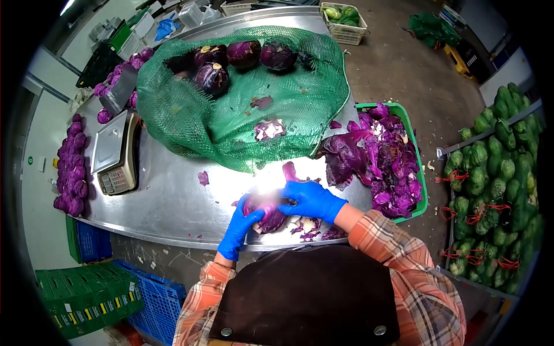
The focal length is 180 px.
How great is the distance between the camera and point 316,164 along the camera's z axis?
49.7 cm

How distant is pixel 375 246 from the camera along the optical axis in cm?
28.1

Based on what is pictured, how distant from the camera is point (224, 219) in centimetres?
51.5

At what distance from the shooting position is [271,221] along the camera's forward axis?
0.39 m

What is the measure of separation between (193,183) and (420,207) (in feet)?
3.19

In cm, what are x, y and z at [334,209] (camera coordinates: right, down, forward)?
(10.7, 7.3, 33.8)

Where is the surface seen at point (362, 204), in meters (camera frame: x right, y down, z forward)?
(0.240, 0.091, 0.475)

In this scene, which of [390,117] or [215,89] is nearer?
[215,89]

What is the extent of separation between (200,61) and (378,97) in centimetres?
140.8

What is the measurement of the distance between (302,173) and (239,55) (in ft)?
1.46

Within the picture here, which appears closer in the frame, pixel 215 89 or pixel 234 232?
pixel 234 232

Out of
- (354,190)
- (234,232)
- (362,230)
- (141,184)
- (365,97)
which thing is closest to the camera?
(362,230)

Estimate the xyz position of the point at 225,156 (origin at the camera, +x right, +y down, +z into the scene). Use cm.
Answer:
(-15.0, -4.5, 46.9)

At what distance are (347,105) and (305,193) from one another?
36.2 centimetres

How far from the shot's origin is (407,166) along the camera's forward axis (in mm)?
660

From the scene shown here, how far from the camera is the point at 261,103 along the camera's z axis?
554 mm

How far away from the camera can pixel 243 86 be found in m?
0.55

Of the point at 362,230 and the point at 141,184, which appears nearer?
the point at 362,230

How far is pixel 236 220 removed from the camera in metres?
0.40

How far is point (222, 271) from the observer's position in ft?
1.07

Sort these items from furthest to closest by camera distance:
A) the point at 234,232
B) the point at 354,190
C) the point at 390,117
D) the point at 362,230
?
1. the point at 390,117
2. the point at 354,190
3. the point at 234,232
4. the point at 362,230

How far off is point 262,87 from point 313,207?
44.6cm

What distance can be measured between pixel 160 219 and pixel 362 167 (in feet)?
2.31
